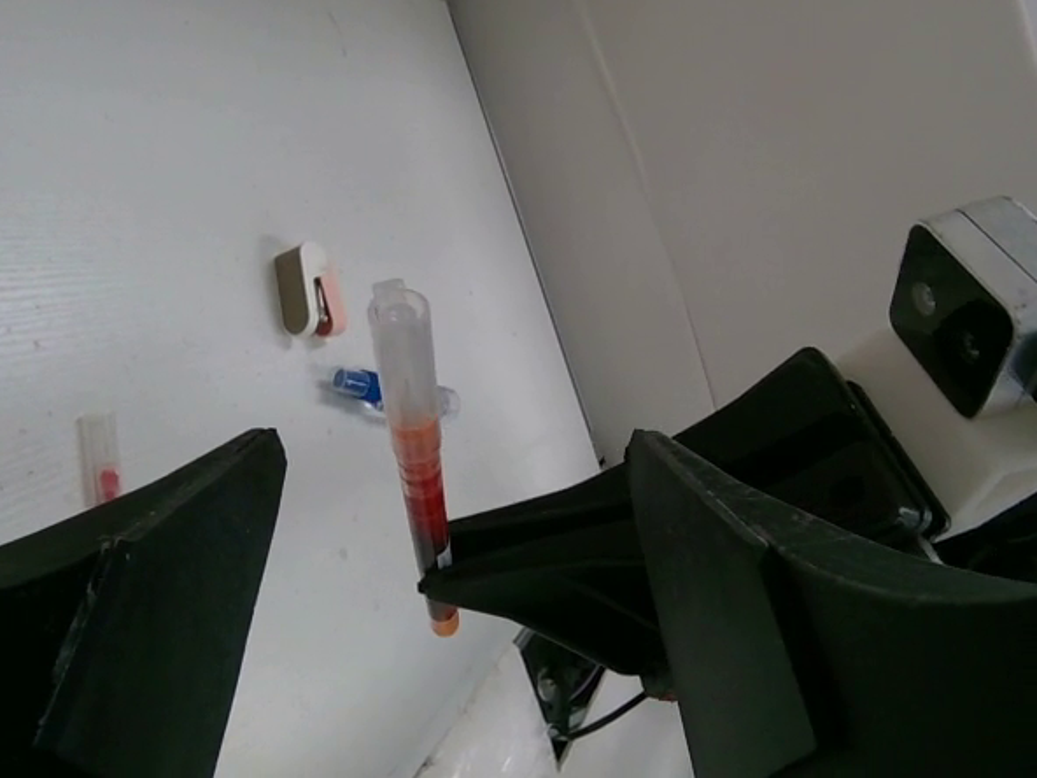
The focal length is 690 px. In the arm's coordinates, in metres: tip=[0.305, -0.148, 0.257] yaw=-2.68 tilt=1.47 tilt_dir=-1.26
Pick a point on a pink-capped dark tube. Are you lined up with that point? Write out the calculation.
Pink-capped dark tube: at (428, 488)
Where the gripper would land, going straight down: (441, 445)
Offset right in the image ≈ 0.006 m
Offset up in the image ≈ -0.006 m
Image right, in the arm's axes = (cos(yaw), sin(yaw)) = (cos(-2.68), sin(-2.68)) = (-0.895, -0.445)
Image up, in the arm's axes = (-sin(yaw), cos(yaw)) = (0.445, -0.895)
Move = offset right · image right + offset up · image up = 0.006 · (-0.895, -0.445) + (-0.006) · (0.445, -0.895) = (-0.008, 0.003) m
New position = tip + move = (0.305, -0.148) + (-0.008, 0.003) = (0.297, -0.145) m
Distance to move = √((-0.008)² + 0.003²) = 0.009 m
Lined up (within 0.02 m)? 0.009 < 0.02, so yes
